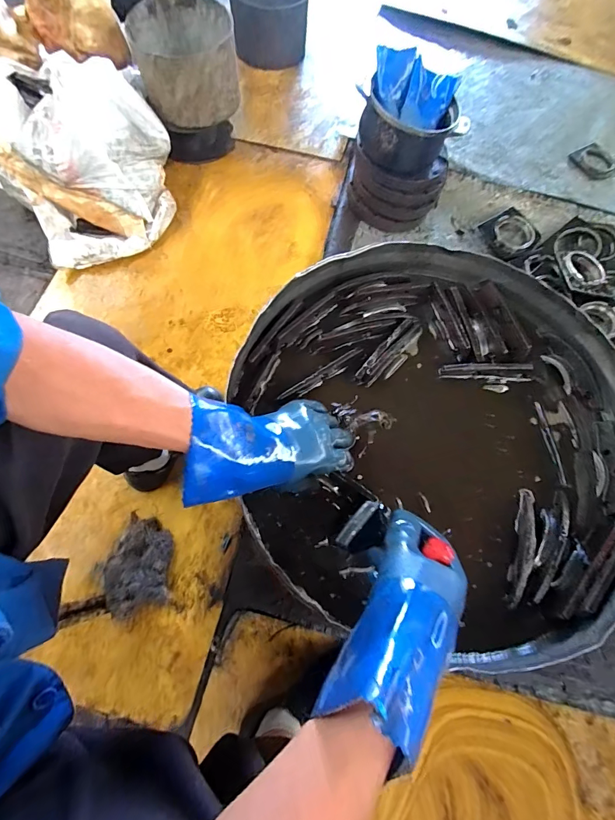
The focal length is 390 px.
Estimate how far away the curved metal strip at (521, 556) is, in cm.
51.4
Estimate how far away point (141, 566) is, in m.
0.754
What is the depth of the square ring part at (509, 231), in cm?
119.0
